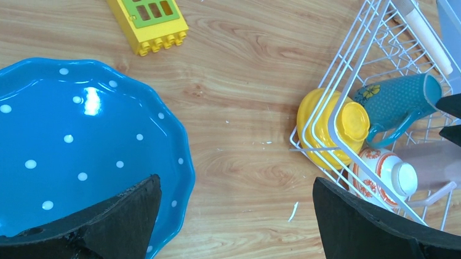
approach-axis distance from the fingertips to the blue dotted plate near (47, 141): 0.063 m
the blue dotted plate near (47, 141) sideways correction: left 0.159 m
